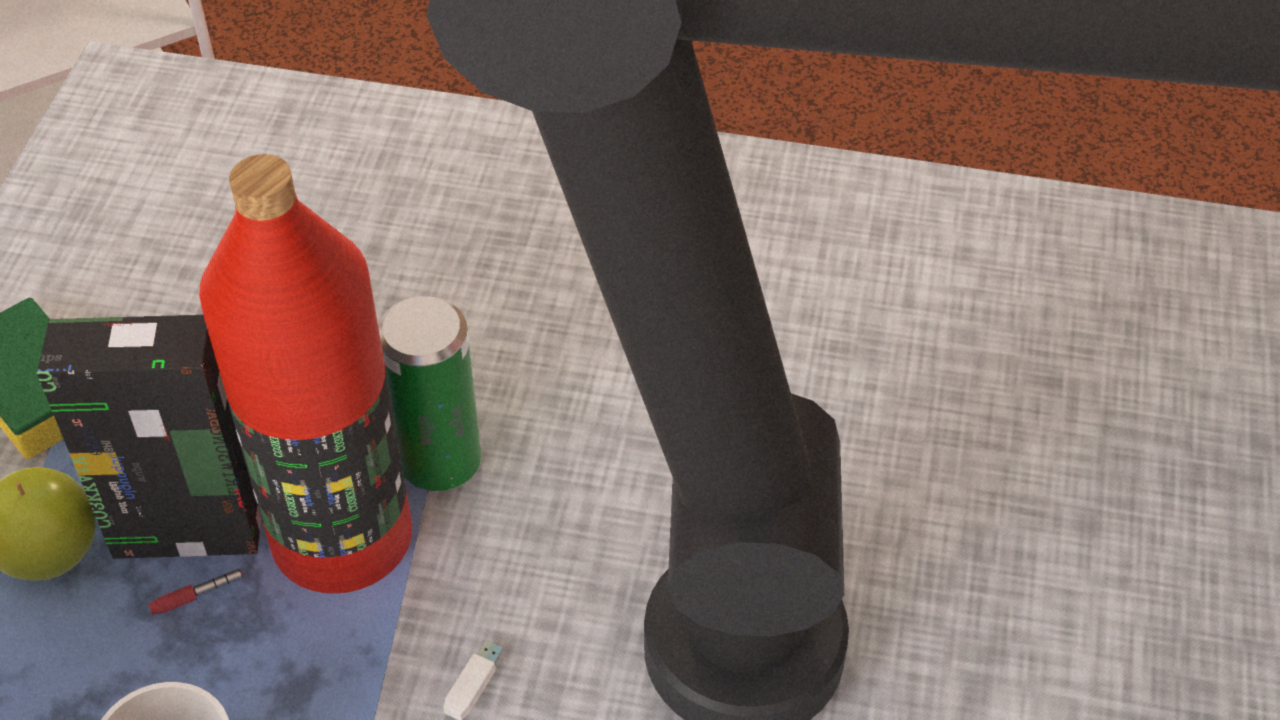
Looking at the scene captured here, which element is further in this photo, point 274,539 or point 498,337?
point 498,337

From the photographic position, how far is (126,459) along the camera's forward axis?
1.02 m

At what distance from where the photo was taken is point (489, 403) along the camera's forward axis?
3.874ft

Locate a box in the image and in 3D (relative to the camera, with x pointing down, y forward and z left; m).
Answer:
(151, 434), at (0.042, 1.007, 0.274)

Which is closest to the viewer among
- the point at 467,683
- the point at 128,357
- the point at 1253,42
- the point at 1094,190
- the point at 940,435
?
the point at 1253,42

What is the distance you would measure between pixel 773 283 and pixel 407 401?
307mm

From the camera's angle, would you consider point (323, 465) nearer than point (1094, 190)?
Yes

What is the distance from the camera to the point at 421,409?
1064mm

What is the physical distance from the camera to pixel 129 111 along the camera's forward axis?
53.50 inches

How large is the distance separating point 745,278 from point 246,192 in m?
0.25

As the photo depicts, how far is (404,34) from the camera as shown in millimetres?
2328

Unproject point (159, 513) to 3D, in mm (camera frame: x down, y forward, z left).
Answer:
(91, 1066, 286)

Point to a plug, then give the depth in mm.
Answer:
(191, 592), 1076 mm

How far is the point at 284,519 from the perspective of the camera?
1.03m

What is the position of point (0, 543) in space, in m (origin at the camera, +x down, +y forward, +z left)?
(0.107, 1.049, 0.374)

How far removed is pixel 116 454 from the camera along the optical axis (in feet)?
3.35

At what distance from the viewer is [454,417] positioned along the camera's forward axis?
1.08m

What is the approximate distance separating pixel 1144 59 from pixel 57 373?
592mm

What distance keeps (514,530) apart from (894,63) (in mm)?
1335
